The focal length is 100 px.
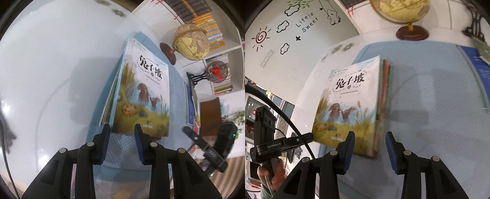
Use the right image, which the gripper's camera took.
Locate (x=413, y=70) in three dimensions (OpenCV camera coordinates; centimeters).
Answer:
(11.2, -7.5, 21.3)

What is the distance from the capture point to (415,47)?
0.247 meters

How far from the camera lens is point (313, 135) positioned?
0.621 ft

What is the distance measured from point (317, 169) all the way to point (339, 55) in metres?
0.505

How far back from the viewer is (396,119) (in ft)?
0.594

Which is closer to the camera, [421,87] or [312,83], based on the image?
[421,87]

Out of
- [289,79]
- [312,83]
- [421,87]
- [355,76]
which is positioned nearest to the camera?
[421,87]

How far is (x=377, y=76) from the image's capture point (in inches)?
8.08

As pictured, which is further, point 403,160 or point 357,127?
point 357,127

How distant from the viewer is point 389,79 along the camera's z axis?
225 millimetres

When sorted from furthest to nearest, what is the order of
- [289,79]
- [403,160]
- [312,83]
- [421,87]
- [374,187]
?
[289,79]
[312,83]
[421,87]
[374,187]
[403,160]

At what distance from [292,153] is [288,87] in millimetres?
1098

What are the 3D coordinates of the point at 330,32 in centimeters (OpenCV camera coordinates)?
(-67.1, -126.7, 140.0)

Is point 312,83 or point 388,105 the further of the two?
point 312,83

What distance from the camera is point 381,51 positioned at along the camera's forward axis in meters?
0.300

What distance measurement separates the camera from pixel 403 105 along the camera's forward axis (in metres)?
0.187

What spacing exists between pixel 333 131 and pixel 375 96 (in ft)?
0.386

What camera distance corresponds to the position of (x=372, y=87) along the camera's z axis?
7.84 inches

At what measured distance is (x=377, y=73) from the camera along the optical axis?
20.8cm

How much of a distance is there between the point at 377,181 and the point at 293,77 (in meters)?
1.471

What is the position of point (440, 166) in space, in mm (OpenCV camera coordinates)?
(60, 52, 48)

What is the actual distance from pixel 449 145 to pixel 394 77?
19.2 cm
